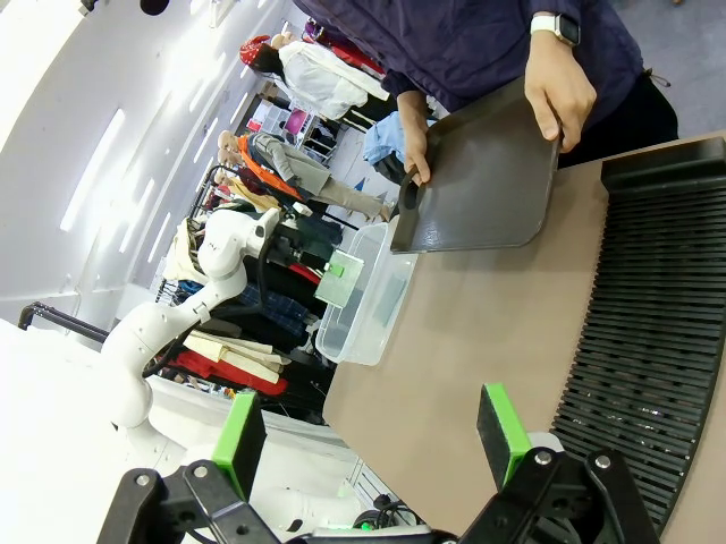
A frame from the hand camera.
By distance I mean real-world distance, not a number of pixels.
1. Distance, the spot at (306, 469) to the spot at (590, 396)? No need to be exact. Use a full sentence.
Taking depth into account, the spot at (306, 469) and the spot at (590, 396) are 1.6 m apart.
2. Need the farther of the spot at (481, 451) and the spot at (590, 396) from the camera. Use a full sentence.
Depth comparison of the spot at (481, 451) and the spot at (590, 396): the farther is the spot at (481, 451).
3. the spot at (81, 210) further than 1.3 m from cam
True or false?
True.
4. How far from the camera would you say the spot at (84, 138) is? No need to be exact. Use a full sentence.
Measured from the camera, the spot at (84, 138) is 2.4 m away.
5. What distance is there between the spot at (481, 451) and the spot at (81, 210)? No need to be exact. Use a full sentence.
The real-world distance between the spot at (481, 451) and the spot at (81, 210) is approximately 3.3 m.
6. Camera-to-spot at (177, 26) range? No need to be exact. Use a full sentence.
In camera coordinates, the spot at (177, 26) has a depth of 2.8 m.
